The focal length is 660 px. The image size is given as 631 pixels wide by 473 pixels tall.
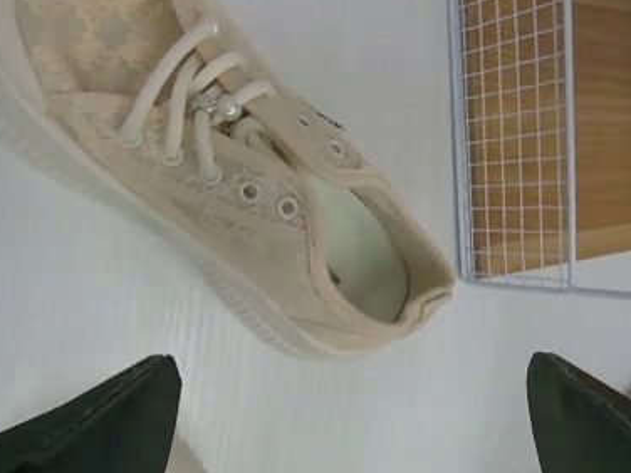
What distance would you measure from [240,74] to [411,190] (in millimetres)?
158

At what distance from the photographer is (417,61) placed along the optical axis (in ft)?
1.251

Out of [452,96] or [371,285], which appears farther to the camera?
[452,96]

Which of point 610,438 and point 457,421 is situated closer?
point 610,438

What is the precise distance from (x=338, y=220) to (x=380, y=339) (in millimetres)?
54

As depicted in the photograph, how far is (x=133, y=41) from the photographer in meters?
0.248

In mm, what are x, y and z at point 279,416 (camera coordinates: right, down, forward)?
(-19, 95, 339)

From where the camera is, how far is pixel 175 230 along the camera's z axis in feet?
0.866

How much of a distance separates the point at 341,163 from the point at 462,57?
17.1cm

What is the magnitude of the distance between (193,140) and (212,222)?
3.1 cm

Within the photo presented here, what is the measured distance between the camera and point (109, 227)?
0.958ft

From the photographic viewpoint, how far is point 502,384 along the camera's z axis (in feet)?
1.401

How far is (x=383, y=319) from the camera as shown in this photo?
0.284 m

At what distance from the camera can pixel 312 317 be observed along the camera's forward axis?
0.898ft

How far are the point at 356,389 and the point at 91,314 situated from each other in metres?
0.152

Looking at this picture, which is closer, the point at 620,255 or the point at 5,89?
the point at 5,89

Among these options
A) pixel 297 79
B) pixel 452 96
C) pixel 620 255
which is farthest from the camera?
pixel 620 255

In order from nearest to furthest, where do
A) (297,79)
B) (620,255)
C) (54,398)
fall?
(54,398) < (297,79) < (620,255)

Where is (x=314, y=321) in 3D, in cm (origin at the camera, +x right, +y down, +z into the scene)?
(0.0, 3.6, 27.4)

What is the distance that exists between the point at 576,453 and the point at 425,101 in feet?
0.983

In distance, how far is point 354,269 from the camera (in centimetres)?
28.7

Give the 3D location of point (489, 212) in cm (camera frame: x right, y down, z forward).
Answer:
(10.7, -1.5, 40.0)

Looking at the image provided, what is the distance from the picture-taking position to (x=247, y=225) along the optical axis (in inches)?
9.87
